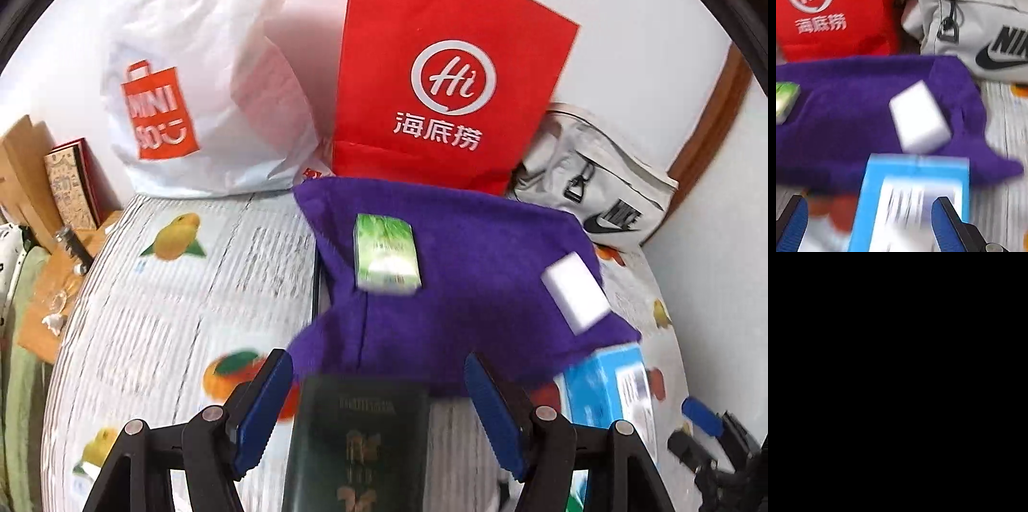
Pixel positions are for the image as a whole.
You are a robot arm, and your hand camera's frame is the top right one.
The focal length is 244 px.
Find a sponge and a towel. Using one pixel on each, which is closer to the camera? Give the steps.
Sponge: pixel (918, 116), depth: about 25.8 cm
Towel: pixel (849, 122), depth: about 32.5 cm
Comparison: 25.8 < 32.5
Answer: sponge
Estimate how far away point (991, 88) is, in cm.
33.7
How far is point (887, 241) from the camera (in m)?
0.16
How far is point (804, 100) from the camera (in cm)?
37.4
